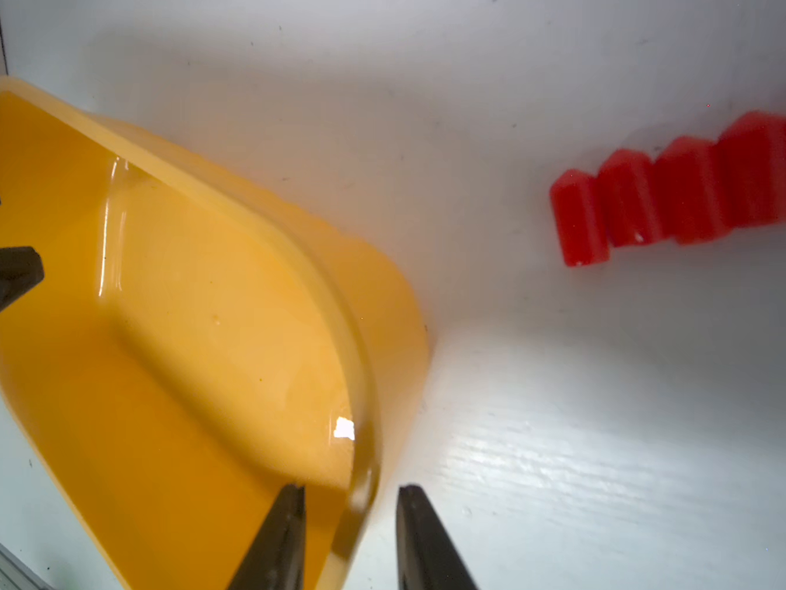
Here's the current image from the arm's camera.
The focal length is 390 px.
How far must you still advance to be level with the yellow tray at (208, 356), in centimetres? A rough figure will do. 11
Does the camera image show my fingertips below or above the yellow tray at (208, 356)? below
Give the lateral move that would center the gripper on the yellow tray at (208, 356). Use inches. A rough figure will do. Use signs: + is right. -3
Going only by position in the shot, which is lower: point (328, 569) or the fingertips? point (328, 569)
